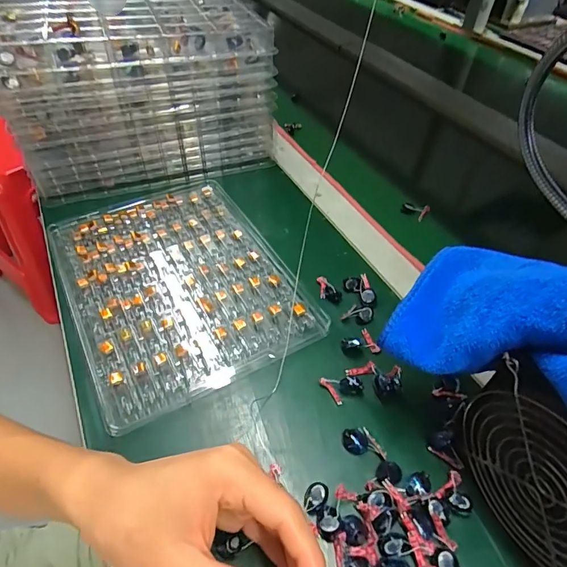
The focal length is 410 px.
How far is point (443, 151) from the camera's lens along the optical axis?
119.5 cm

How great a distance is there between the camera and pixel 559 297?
0.653 ft

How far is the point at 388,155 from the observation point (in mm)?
1423

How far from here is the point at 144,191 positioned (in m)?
0.526

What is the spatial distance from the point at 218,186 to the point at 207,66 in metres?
0.134

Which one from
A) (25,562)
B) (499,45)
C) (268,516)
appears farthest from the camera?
(499,45)

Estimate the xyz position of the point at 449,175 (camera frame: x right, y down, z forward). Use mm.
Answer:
(493, -321, 1223)

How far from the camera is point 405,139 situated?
4.421ft

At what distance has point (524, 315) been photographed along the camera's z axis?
0.209m

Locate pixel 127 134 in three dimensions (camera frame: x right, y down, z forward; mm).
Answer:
(-178, -171, 472)

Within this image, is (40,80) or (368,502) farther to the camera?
(40,80)

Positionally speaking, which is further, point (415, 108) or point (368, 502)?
point (415, 108)

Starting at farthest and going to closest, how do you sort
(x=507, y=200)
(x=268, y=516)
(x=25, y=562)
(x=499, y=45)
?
(x=507, y=200)
(x=499, y=45)
(x=25, y=562)
(x=268, y=516)

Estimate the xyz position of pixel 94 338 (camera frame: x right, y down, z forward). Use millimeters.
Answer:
(-162, 47, 353)

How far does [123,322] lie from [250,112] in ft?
0.993

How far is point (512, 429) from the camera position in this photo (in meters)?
0.241

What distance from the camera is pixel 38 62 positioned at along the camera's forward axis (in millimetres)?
410

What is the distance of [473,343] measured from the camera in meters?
0.229

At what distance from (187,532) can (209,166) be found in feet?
1.423

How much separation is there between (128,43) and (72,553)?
52.4cm

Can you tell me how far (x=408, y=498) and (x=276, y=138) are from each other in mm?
446

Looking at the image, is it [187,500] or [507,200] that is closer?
[187,500]

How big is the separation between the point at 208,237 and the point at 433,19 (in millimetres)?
1132
